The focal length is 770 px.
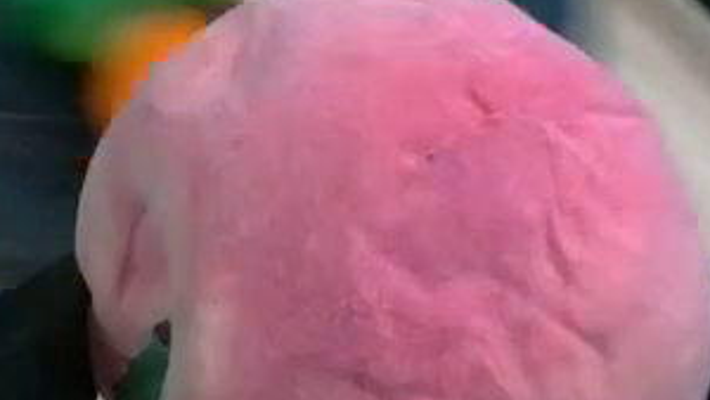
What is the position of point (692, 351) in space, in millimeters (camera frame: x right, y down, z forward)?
(34, 15, 82)

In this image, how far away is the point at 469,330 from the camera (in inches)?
2.97

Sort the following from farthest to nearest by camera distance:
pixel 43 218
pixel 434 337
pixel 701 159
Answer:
pixel 43 218
pixel 701 159
pixel 434 337

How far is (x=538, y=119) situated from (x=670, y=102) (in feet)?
0.97

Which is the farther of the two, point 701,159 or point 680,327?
point 701,159

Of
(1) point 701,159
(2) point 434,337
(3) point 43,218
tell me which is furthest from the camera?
(3) point 43,218

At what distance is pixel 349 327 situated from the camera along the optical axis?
0.07 meters

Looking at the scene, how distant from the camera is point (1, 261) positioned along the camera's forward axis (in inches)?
15.34

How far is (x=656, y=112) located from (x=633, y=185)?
289 mm

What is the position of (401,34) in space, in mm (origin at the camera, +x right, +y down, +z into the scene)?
(5, -19, 86)

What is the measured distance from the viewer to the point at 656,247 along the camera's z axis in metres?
0.08

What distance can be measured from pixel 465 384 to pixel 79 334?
46mm

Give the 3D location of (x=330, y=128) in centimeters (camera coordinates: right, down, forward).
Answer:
(-0.3, -0.8, 8.0)

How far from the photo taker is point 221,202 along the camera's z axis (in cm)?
7.9

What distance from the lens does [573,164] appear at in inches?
3.21

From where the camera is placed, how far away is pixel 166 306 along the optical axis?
0.273 feet

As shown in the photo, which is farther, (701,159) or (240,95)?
(701,159)

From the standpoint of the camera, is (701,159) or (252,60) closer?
(252,60)

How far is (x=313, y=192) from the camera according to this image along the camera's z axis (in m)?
0.08

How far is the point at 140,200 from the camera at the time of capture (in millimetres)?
88
